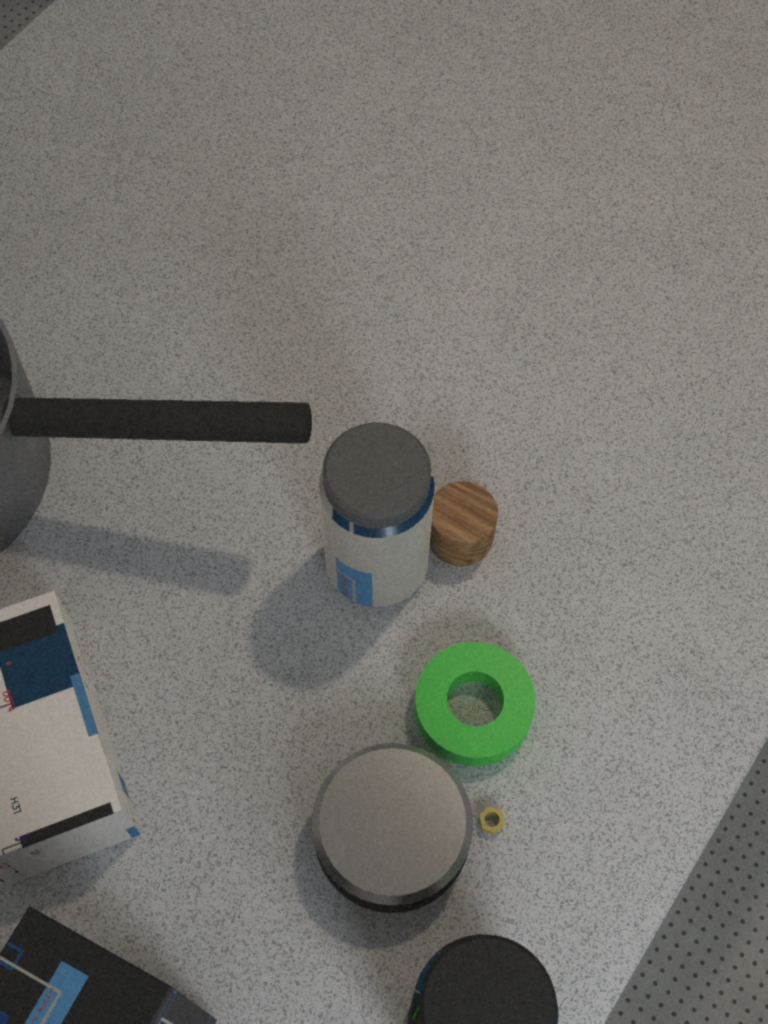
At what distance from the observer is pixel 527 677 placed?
73.7 centimetres

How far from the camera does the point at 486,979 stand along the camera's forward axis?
56.1 cm

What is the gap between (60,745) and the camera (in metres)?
0.676

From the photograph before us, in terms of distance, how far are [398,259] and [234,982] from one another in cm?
47.0

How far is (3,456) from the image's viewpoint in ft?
2.394

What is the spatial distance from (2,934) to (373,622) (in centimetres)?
26.4

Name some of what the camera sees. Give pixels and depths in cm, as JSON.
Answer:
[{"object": "cylinder", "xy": [463, 523], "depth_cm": 76.1}, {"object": "jar", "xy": [376, 513], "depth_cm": 66.5}]

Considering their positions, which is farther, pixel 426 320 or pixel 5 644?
pixel 426 320

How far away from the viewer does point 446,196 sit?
90.7 cm

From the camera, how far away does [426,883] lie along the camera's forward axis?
0.673 m

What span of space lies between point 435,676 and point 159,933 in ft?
0.663

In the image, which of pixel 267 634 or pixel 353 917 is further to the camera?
pixel 267 634

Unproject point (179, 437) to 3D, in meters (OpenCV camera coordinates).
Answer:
(-0.110, -0.040, 0.708)

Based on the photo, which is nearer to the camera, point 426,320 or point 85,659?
point 85,659

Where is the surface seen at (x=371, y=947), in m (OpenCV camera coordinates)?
(-0.007, 0.230, 0.692)

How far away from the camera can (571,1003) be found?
2.234 feet

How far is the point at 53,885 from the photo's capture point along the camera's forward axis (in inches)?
27.78

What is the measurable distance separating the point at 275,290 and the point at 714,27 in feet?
1.303
